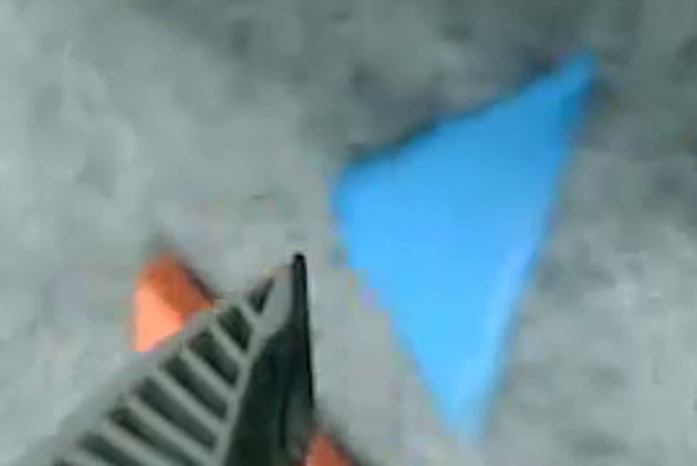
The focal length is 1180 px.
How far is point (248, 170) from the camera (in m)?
0.165
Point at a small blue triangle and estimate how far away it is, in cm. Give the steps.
Pixel: (446, 214)
Edge pixels: (340, 183), (537, 249)
Size in the image = sqrt((537 - 340)^2 + (249 - 183)^2) = 208 px
Physical size ≈ 2.8 cm
Depth = focal length * physical size / size in the image = 1180 * 2.8 / 208 = 15.9 cm
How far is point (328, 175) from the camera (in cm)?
16.1
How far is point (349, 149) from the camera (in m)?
0.159
